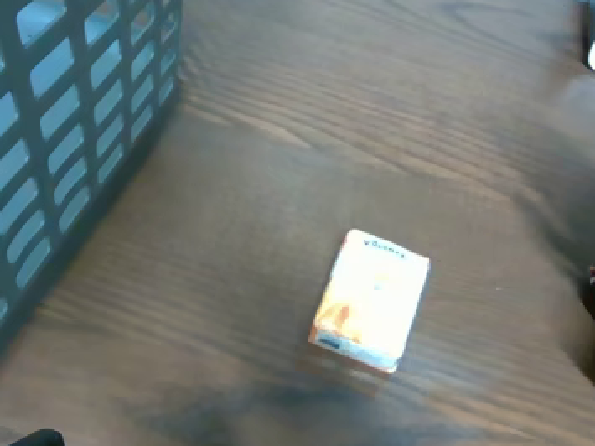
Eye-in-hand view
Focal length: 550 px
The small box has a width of 52 mm.
